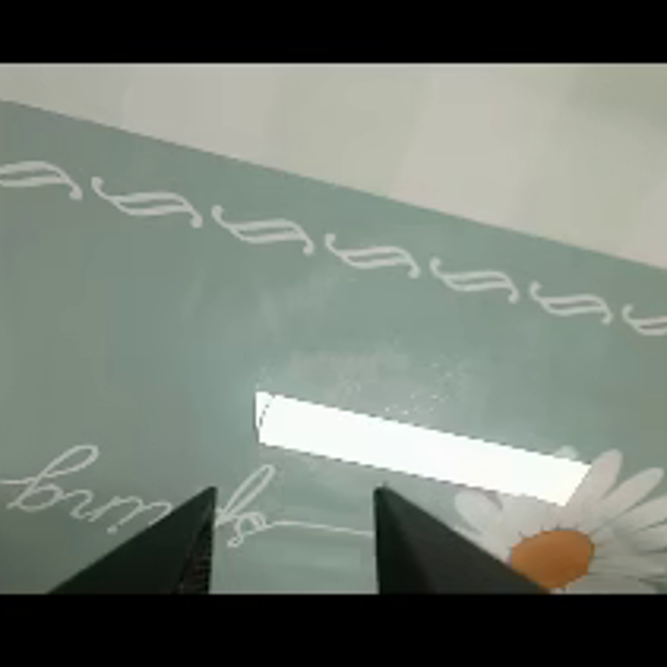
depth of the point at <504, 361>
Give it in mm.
271 mm
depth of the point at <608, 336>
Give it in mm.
271 mm
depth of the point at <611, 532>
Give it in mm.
333 mm
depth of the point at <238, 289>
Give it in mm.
240 mm
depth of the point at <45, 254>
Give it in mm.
224 mm
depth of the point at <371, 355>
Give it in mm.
262 mm
